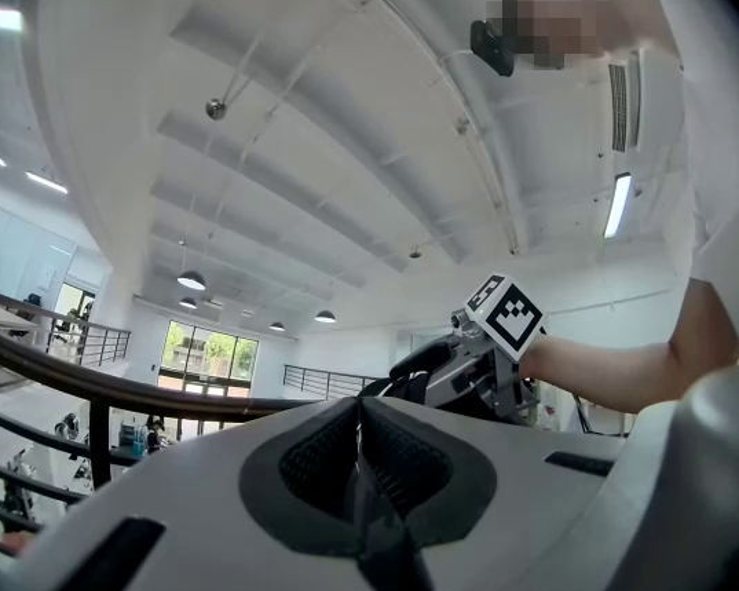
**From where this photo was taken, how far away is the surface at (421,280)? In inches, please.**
That's 198.2 in.

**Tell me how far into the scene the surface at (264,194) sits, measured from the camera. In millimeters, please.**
It's about 3075 mm away.

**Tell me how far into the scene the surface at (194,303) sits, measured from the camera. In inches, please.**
About 191.0 in from the camera.

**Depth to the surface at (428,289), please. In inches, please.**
Estimated at 191.9 in.

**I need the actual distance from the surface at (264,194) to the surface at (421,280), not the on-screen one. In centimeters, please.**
Estimated: 386.0 cm.

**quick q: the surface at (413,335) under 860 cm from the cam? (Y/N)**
Y

